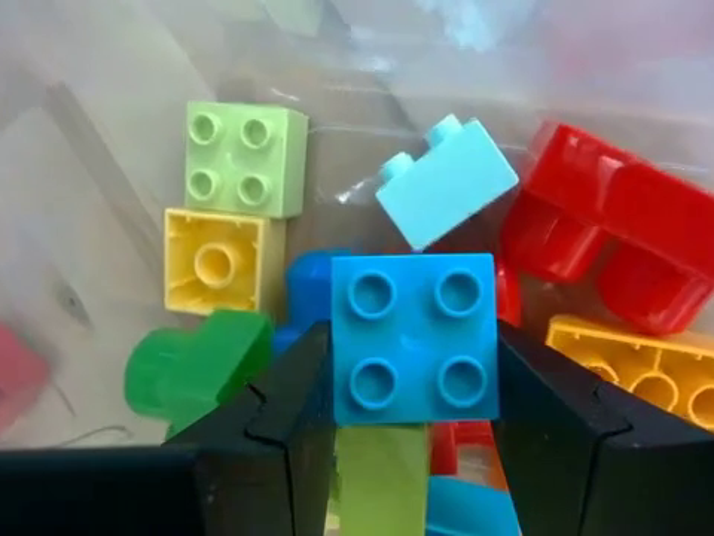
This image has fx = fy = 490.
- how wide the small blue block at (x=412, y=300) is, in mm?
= 31
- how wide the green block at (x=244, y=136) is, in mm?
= 35
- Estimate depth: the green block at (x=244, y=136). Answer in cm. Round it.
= 14
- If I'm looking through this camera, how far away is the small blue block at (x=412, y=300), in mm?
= 93
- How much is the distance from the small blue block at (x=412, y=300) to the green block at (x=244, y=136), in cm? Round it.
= 8
